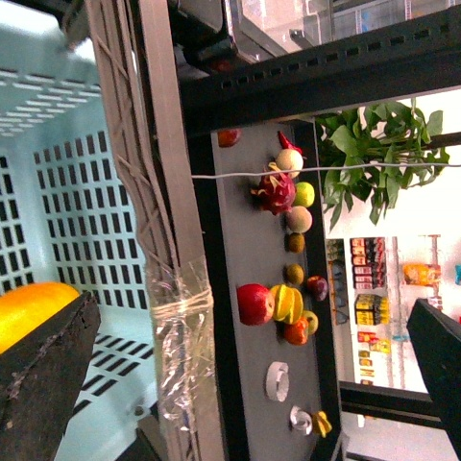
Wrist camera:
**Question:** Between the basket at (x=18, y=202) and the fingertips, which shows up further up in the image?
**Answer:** the basket at (x=18, y=202)

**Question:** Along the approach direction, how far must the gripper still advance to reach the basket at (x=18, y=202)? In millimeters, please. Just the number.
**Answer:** 299

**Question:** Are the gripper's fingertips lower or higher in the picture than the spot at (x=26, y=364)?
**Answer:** higher

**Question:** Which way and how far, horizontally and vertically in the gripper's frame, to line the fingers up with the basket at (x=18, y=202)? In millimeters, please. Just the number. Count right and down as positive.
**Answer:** (-223, 109)

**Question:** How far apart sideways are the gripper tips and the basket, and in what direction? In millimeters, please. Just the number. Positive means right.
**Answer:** -223

